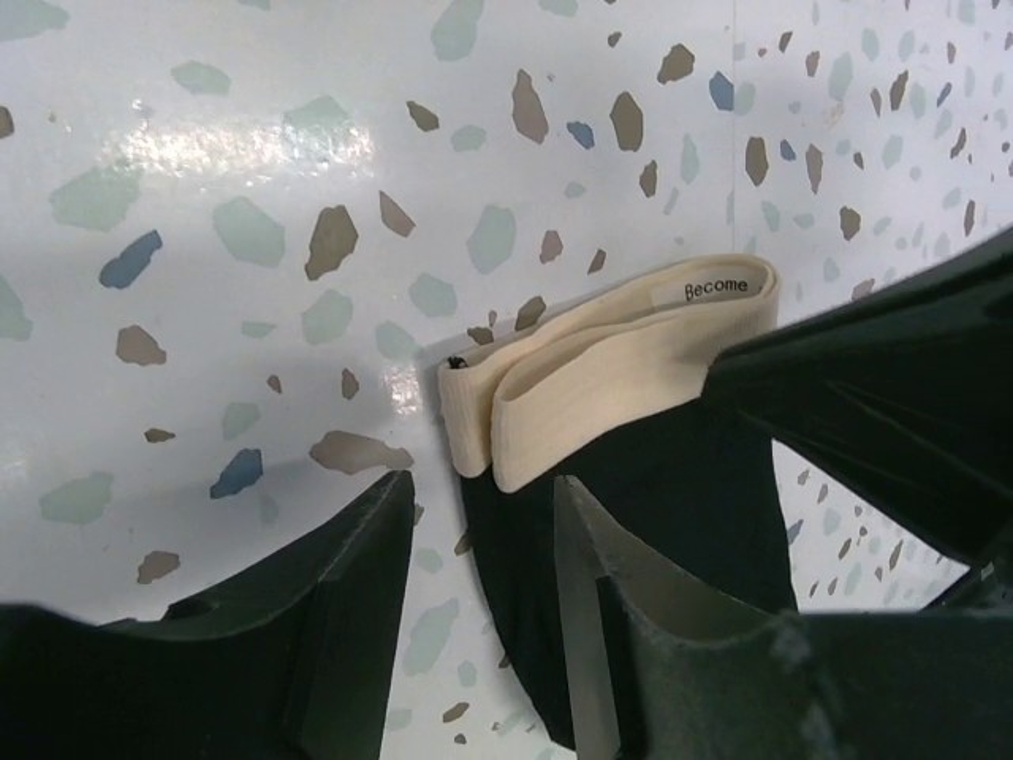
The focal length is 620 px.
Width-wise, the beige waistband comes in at 4.5 cm.
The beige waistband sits 18.0 cm from the camera.
